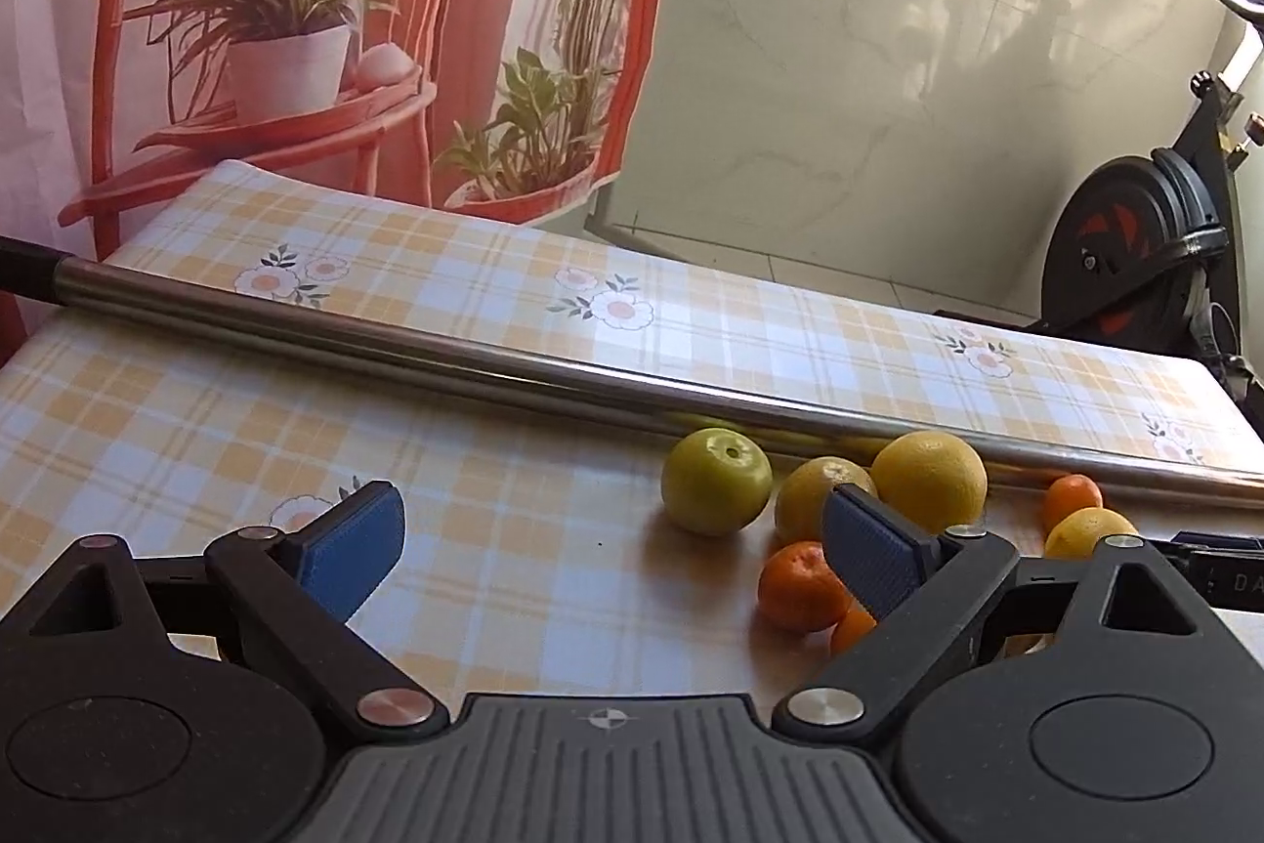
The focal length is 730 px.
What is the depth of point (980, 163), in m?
1.395
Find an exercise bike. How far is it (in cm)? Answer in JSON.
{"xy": [1141, 270], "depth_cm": 102.6}
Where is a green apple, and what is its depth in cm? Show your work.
Position in the image: (718, 477)
Edges: (661, 482), (772, 482)
Apparent size = 772 - 661 = 111 px
Actual size ≈ 4.7 cm
Depth = focal length · actual size / apparent size = 730 · 4.7 / 111 = 30.9 cm
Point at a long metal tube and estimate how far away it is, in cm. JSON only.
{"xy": [430, 361], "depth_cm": 34.0}
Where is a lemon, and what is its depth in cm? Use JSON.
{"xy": [929, 477], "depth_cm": 30.0}
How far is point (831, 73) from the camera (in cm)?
131.3
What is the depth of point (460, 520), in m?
0.294
